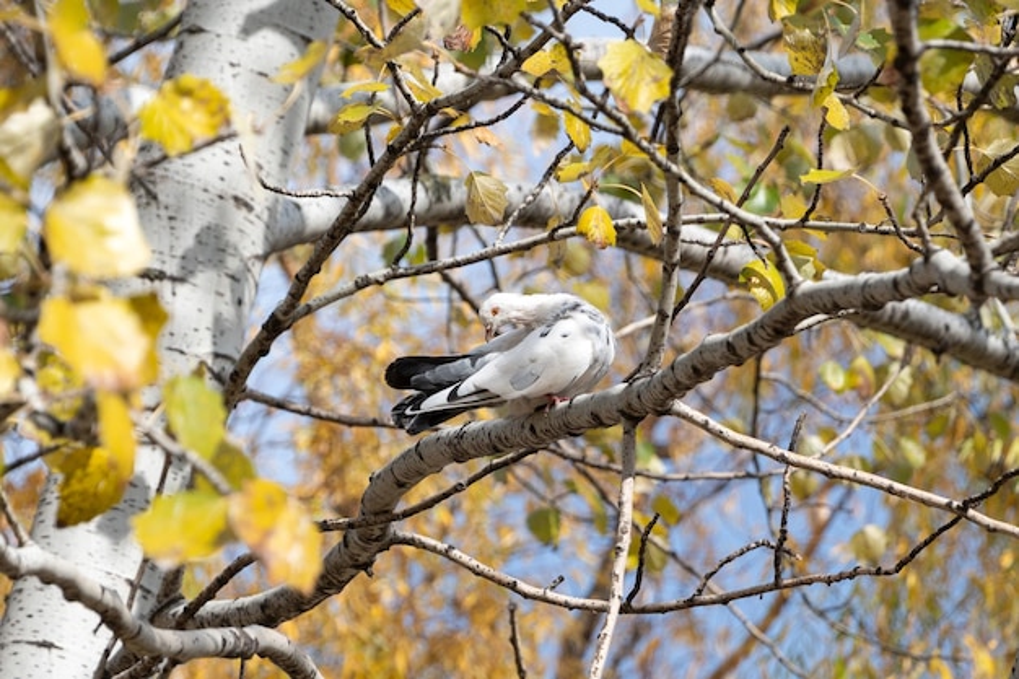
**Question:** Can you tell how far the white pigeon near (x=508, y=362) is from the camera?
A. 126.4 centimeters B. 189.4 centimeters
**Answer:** B. 189.4 centimeters

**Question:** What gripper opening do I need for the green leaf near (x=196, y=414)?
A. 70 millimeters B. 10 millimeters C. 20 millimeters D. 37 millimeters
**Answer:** D. 37 millimeters

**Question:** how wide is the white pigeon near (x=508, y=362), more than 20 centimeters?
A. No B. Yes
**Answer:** A. No

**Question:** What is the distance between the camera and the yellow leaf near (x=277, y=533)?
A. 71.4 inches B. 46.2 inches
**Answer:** B. 46.2 inches

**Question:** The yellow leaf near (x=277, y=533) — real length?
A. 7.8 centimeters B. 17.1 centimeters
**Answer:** A. 7.8 centimeters

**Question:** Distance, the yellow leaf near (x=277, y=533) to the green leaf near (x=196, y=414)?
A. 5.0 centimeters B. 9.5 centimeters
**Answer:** B. 9.5 centimeters

